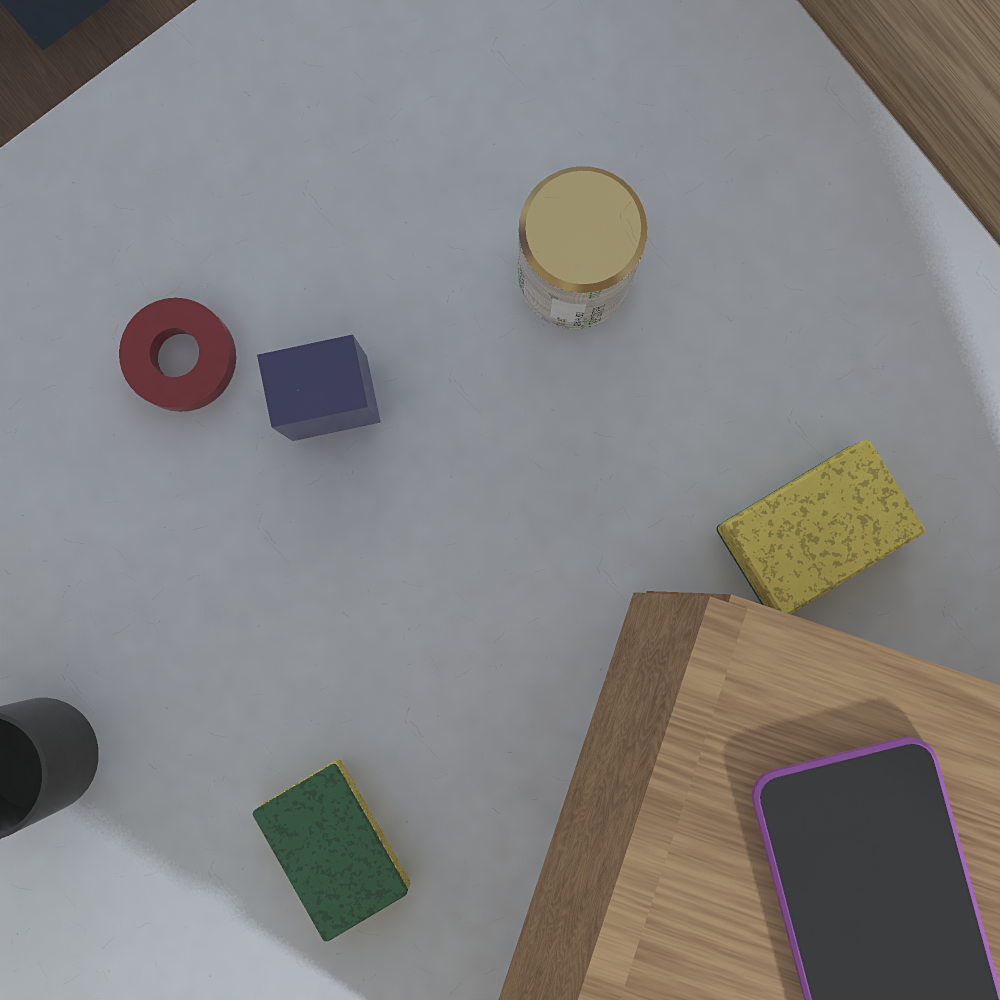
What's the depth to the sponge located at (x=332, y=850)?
30.4 in.

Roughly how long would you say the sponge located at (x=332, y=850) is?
3.6 in.

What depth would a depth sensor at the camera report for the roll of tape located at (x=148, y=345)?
31.6 in.

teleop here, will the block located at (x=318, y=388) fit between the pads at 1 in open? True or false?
False.

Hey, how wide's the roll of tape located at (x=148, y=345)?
3.0 in.

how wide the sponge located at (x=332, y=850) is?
2.5 in.

